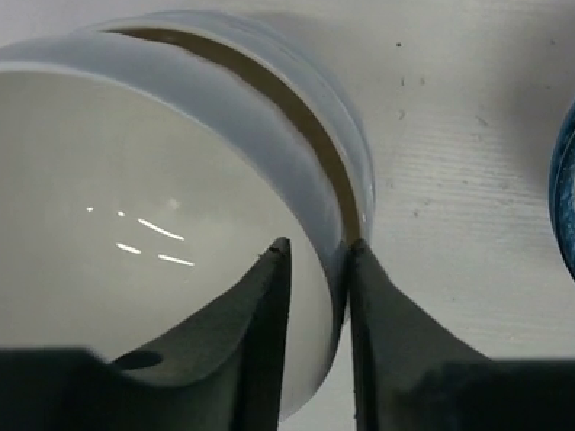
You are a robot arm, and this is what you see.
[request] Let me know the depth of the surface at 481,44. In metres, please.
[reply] 0.209 metres
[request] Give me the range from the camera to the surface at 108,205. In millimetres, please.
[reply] 185 millimetres
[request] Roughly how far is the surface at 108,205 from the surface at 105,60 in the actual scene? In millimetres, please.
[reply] 73 millimetres
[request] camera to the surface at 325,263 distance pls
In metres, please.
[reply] 0.131 metres
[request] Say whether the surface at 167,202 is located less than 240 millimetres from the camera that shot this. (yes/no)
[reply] yes
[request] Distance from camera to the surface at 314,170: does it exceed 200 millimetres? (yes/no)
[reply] no
